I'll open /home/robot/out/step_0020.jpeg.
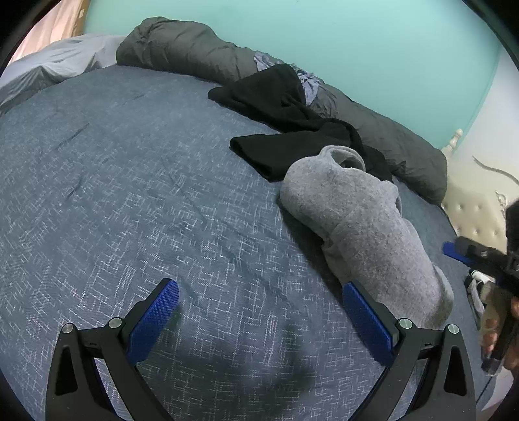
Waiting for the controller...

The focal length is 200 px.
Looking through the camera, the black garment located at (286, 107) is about 49.8 centimeters away.
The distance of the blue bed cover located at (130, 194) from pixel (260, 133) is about 34.5 centimeters.
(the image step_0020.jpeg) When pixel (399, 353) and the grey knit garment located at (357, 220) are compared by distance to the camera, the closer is pixel (399, 353).
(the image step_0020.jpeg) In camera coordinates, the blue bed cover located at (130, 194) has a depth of 19.3 centimeters.
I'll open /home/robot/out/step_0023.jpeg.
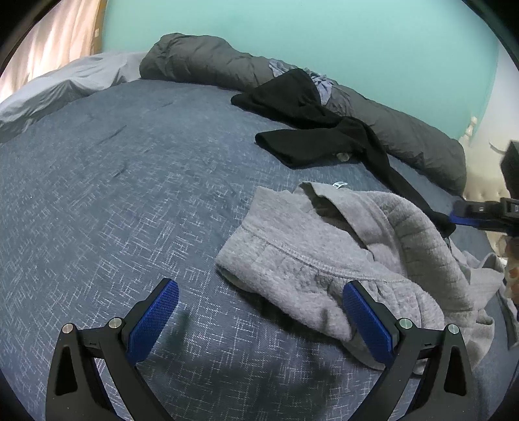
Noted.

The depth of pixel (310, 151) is 38.4 centimeters.
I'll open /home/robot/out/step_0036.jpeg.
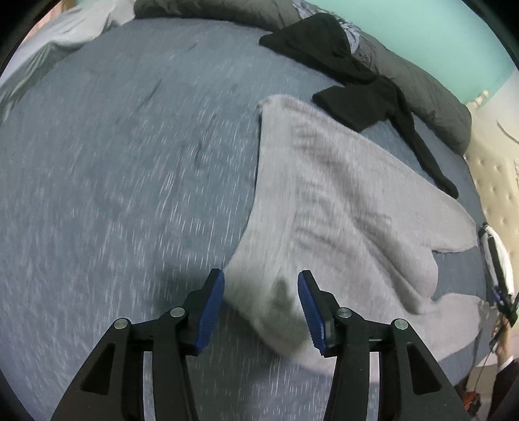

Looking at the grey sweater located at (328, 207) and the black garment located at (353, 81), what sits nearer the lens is the grey sweater.
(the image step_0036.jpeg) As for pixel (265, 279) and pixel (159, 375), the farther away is pixel (265, 279).
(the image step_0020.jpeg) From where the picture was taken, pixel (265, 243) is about 23.2 centimeters away.
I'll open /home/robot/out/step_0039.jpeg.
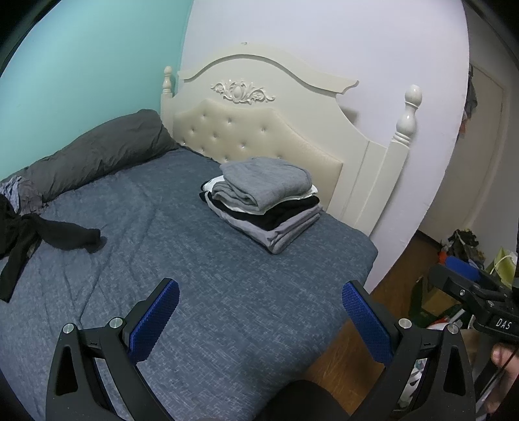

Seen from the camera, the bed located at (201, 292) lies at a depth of 45.1 centimeters.
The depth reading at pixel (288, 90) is 63.2 centimeters.
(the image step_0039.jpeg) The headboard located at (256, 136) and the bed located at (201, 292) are 64.4 centimeters apart.
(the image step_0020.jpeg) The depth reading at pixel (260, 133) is 44.7 centimeters.
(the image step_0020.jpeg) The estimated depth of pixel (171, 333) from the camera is 12.9 centimeters.
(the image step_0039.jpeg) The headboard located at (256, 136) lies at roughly 79.5 centimeters from the camera.
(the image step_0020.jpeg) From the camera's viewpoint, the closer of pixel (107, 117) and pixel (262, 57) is pixel (107, 117).
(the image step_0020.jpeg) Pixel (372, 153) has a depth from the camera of 55.0 centimeters.
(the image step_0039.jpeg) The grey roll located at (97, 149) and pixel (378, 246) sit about 142.5 centimeters from each other.
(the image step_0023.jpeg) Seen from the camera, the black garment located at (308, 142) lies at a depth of 39.9 centimeters.
